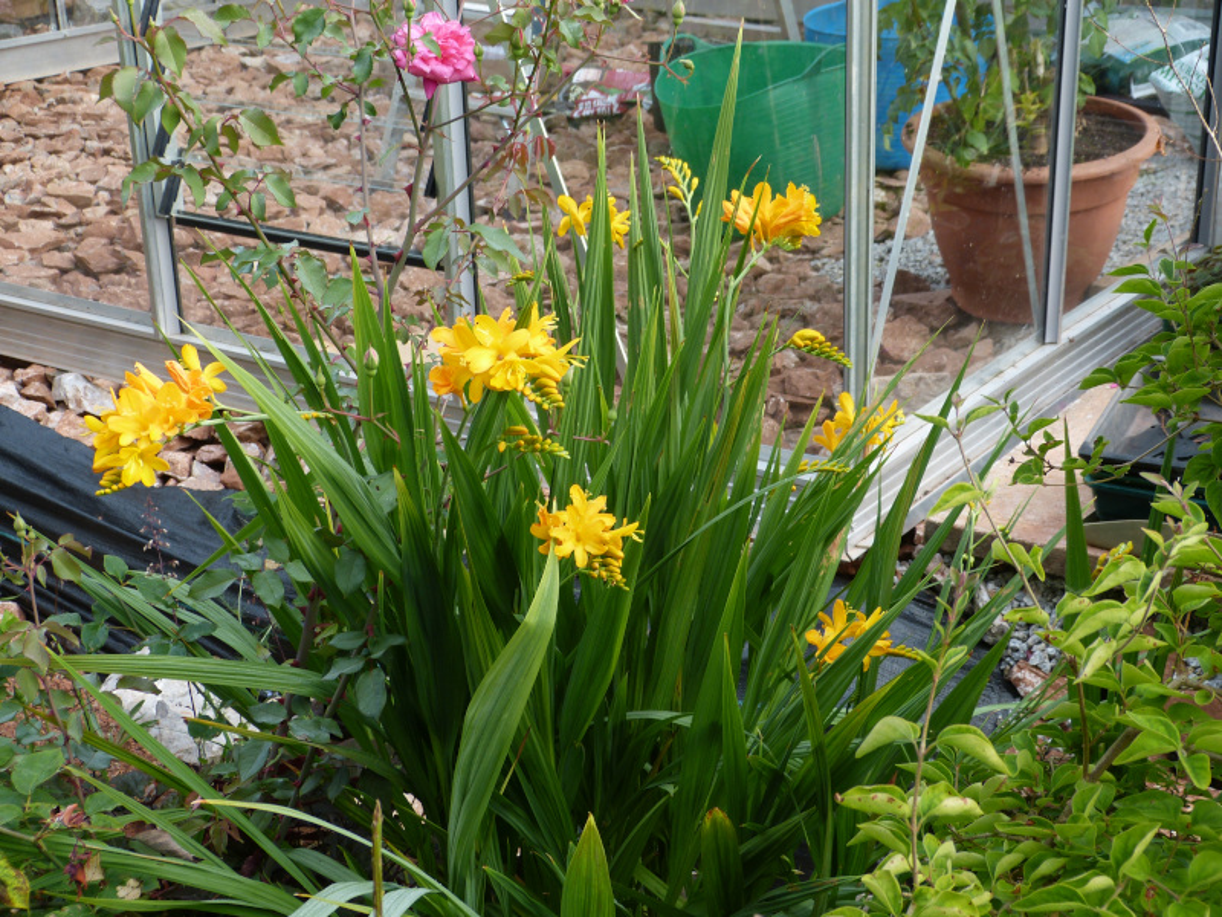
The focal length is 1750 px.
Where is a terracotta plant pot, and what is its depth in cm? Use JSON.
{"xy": [995, 219], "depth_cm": 307.3}
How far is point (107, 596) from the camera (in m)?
1.873
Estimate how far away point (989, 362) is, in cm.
316.0
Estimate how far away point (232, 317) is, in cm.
348.9
